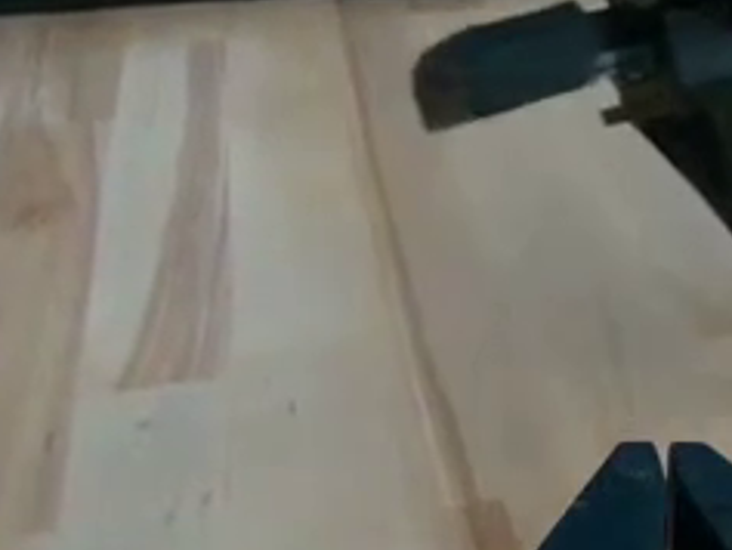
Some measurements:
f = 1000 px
The surface at (257,63) appears at a camera distance of 472 millimeters.
The surface at (529,310) appears at a camera distance of 318 millimeters.
The surface at (294,452) appears at a camera distance of 279 millimeters.
The surface at (165,452) appears at a camera distance of 285 millimeters.
The surface at (202,251) appears at a camera distance of 358 millimeters.
The surface at (551,520) appears at a camera distance of 250 millimeters.
The segment joining the surface at (165,452) and the surface at (202,251) has a length of 92 millimeters.
Relative to the camera, the surface at (727,313) sits at a depth of 307 millimeters.
